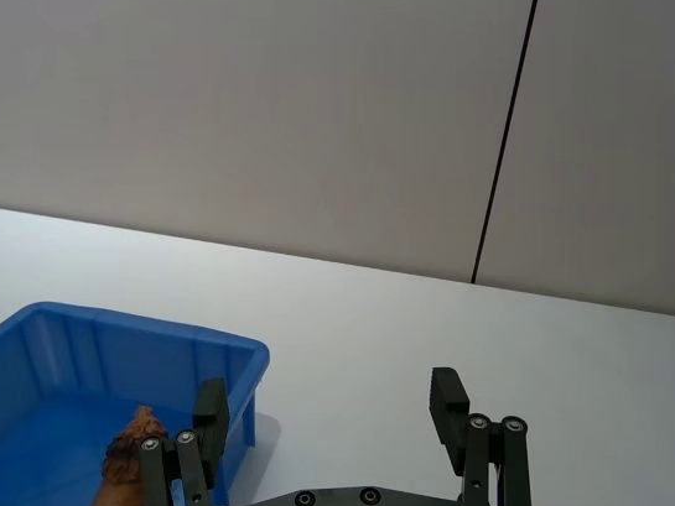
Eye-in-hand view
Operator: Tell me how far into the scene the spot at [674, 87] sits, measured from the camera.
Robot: 43.8 cm
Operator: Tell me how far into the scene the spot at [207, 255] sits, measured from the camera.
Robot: 55.8 cm
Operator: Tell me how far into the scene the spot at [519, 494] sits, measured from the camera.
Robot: 12.2 cm
